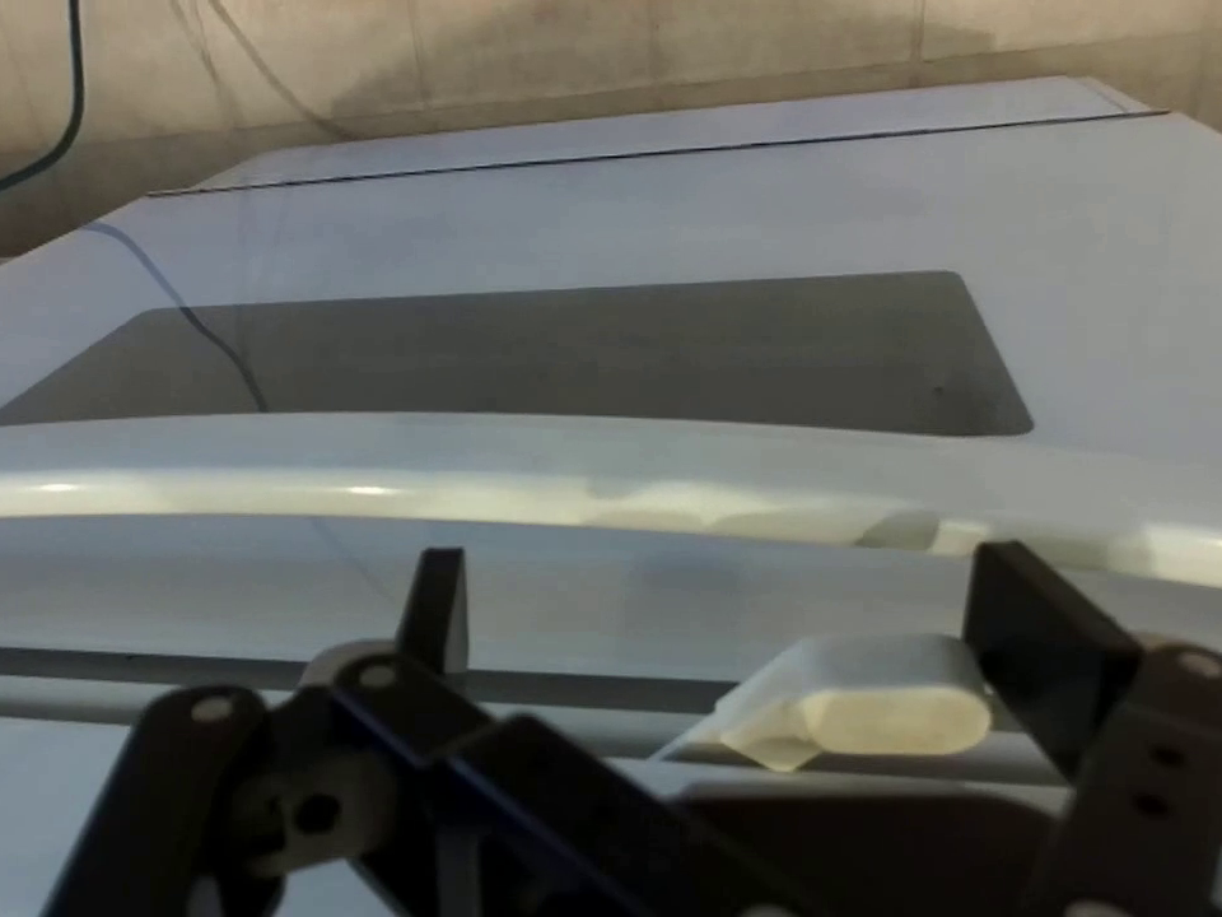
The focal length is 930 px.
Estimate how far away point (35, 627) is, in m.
0.262
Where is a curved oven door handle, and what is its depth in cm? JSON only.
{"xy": [488, 494], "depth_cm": 20.4}
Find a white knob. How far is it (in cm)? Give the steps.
Pixel: (887, 720)
Opposite edges: (706, 715), (986, 684)
Apparent size = sqrt((986 - 706)^2 + (715 - 684)^2) = 282 px
Physical size: about 5.0 cm
Depth = focal length * physical size / apparent size = 930 * 5.0 / 282 = 16.5 cm
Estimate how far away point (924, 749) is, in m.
0.158
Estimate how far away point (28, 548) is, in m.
0.301
